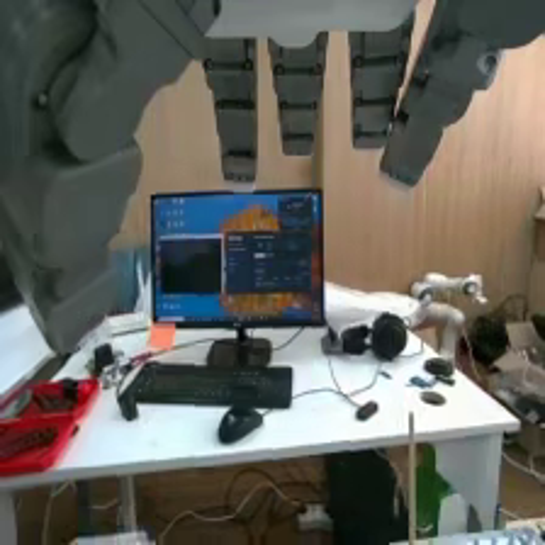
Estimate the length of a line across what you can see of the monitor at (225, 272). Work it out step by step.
True size ≈ 52.6 cm
Edge pixels: (155, 275), (323, 270)
Size in pixels = √((323 - 155)² + (275 - 270)²) = 168 px
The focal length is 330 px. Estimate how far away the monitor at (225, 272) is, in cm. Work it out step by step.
Depth = focal length × true size / size in pixels = 330 × 52.6 / 168 = 103.3 cm
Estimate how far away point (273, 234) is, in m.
1.04
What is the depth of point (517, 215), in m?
2.82
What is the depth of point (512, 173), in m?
2.77
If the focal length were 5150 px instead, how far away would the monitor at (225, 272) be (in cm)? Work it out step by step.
Depth = focal length × true size / size in pixels = 5150 × 52.6 / 168 = 1612.4 cm
